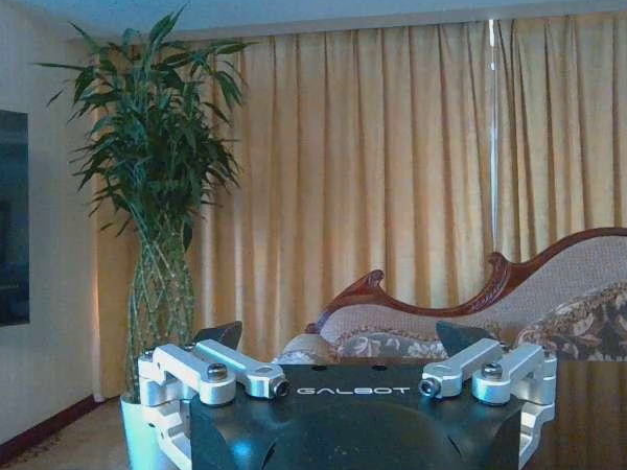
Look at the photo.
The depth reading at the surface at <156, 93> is 201 centimeters.
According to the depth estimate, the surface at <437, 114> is 245 centimeters from the camera.
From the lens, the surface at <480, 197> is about 239 centimeters away.
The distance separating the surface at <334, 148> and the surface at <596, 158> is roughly 154 centimeters.
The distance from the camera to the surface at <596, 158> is 237 centimeters.
